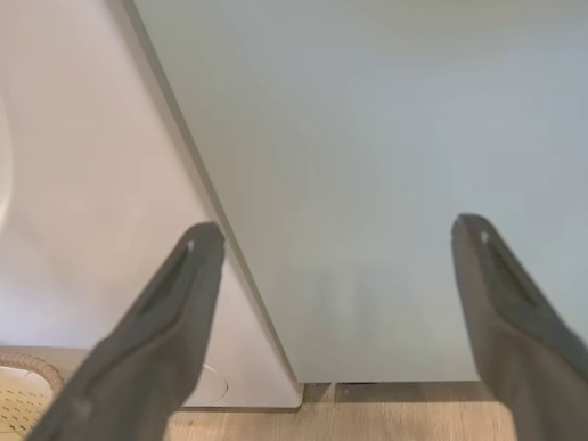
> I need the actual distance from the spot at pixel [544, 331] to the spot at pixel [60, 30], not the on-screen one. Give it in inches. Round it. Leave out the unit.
10
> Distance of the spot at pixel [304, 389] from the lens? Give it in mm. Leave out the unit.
562
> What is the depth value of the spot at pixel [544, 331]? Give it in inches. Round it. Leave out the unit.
3
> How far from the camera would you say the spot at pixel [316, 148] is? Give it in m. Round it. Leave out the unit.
0.29
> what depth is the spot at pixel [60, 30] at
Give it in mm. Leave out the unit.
252
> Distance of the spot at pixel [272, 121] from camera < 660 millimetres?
Yes
